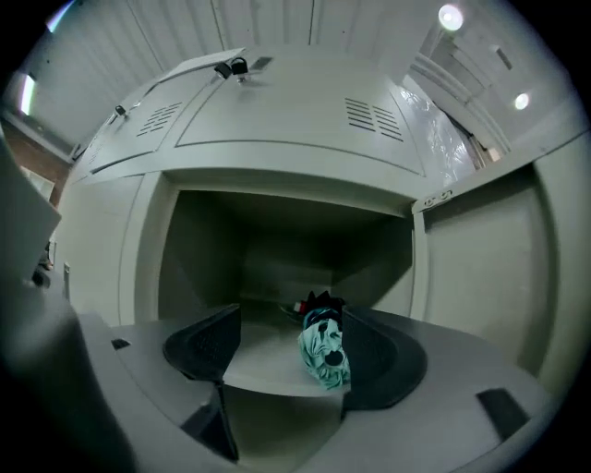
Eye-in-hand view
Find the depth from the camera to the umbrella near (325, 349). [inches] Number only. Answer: 5.1
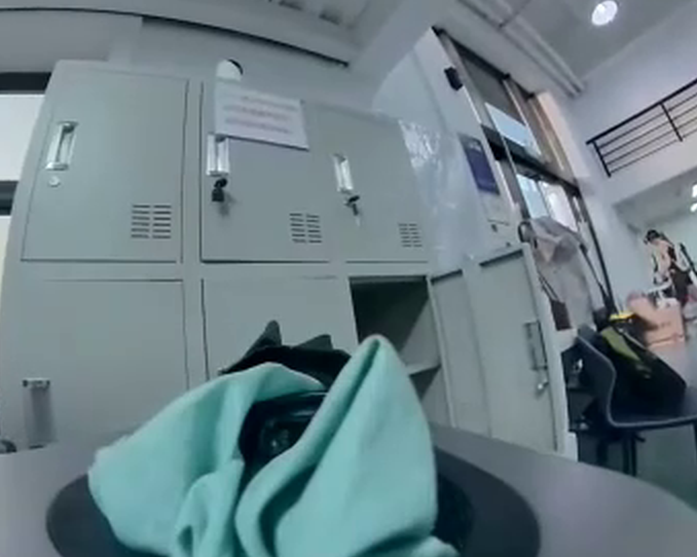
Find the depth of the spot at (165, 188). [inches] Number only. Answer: 18.9
